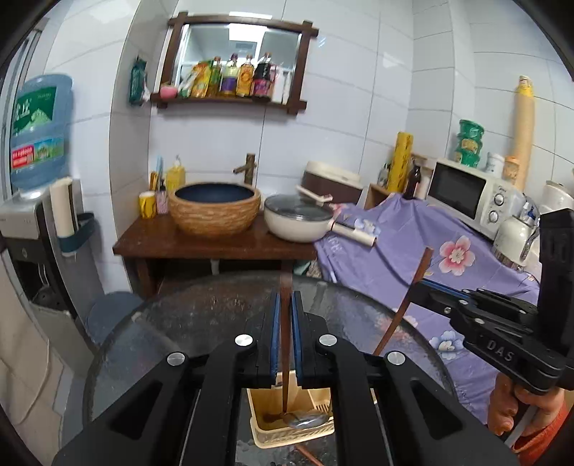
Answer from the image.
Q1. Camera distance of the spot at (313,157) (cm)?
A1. The depth is 113.0 centimeters.

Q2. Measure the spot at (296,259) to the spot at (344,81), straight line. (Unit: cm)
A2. 99.7 centimeters or so.

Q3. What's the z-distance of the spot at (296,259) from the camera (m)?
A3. It's about 0.895 meters away.

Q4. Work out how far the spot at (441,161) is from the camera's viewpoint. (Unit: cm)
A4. Maybe 82.8 centimeters.

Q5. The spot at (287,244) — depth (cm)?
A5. That's 84.4 centimeters.

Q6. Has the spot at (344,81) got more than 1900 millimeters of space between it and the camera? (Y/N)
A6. N

